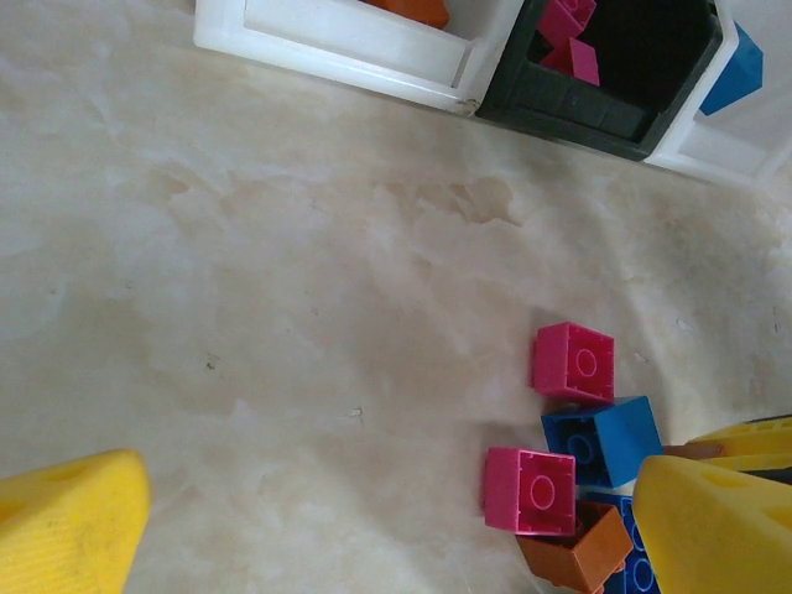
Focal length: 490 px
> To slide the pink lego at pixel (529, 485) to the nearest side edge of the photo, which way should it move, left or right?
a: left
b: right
b: right
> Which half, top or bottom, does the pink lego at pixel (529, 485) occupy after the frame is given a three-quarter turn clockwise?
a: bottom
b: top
b: top
